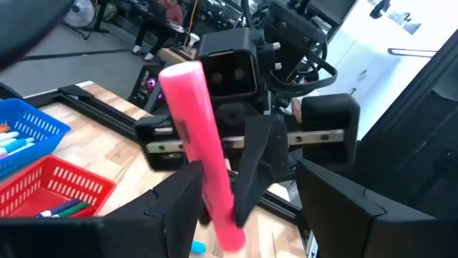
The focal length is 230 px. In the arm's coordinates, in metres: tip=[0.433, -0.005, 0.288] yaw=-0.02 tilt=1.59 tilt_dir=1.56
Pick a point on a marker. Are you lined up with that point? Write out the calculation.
Marker: at (204, 143)
Where the gripper would land if lowered vertically: below the picture
Error right in the picture ~ -0.026 m
Error up in the picture ~ 0.001 m
Picture right, in the arm's axes = (cos(yaw), sin(yaw)) = (cos(-0.02), sin(-0.02)) = (1.000, -0.020)
Picture up, in the arm's axes = (-sin(yaw), cos(yaw)) = (0.020, 1.000)
Move = error right * picture right + error up * picture up = -0.026 * (1.000, -0.020) + 0.001 * (0.020, 1.000) = (-0.026, 0.002) m
Goal = tip + move = (0.433, -0.005) + (-0.026, 0.002) = (0.407, -0.003) m
Length of the move = sqrt((-0.026)**2 + 0.002**2) = 0.026 m
Lined up (within 0.02 m)? 0.026 >= 0.02, so no
